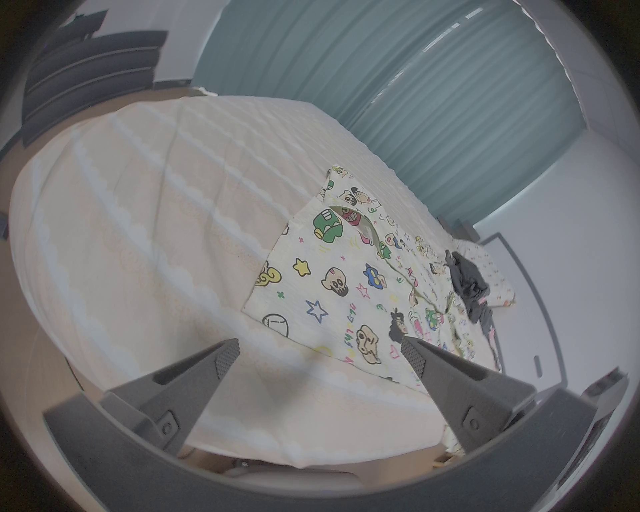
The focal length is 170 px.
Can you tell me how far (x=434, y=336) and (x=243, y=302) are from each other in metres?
0.359

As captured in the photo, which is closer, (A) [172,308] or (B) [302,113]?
(A) [172,308]

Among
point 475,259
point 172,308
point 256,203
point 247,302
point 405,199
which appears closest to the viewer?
point 172,308

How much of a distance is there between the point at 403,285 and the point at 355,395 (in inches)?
8.85

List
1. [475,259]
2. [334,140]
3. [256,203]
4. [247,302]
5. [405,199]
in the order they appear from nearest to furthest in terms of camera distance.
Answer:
[247,302] < [256,203] < [334,140] < [405,199] < [475,259]

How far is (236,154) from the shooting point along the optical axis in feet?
0.770

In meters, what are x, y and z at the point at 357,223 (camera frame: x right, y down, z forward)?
(0.070, -0.058, 0.307)

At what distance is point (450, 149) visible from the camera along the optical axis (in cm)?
111.6

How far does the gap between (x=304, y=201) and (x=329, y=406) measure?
0.270m

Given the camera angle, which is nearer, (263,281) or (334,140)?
(263,281)

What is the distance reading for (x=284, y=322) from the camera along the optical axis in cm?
14.6

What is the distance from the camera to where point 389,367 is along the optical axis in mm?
186

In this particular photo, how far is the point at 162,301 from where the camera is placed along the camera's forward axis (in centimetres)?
9.7

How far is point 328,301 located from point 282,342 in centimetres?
7.1

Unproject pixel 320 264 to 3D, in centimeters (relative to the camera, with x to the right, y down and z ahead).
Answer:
(0.2, 1.1, 21.4)

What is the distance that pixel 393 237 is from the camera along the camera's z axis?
379mm

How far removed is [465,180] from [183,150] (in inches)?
78.53

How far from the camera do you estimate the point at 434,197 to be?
146.0 centimetres

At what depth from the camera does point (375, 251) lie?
0.300 m

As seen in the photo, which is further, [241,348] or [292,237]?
[292,237]

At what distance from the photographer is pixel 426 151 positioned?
3.932 ft

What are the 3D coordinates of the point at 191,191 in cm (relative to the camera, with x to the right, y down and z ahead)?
(-14.1, -7.1, 15.7)

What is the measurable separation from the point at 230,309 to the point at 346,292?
138 millimetres
